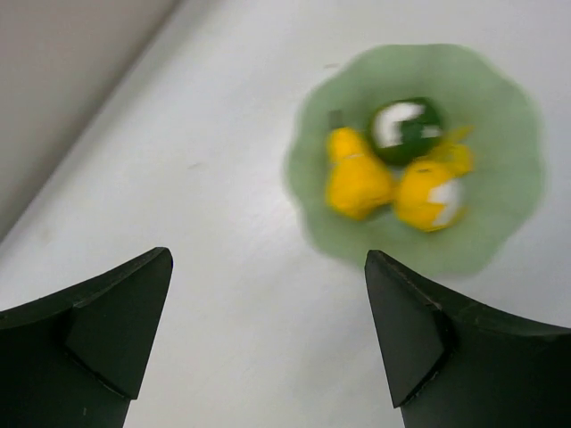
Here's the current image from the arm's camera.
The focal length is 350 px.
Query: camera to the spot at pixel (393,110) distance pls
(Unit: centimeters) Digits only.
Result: 31.9
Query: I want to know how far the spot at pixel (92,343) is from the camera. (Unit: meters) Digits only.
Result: 0.091
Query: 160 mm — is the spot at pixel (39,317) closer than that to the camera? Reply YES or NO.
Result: YES
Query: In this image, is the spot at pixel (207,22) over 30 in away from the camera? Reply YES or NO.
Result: NO
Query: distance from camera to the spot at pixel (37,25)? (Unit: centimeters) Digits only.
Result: 36.9
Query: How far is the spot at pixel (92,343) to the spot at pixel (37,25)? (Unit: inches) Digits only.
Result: 16.6
